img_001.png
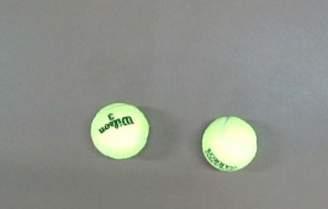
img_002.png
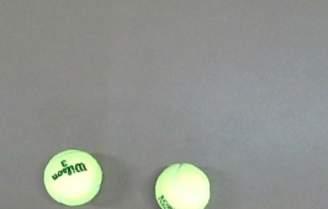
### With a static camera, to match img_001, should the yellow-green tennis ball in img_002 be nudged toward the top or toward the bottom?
toward the top

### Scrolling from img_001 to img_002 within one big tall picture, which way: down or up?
up

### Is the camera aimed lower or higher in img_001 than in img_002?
lower

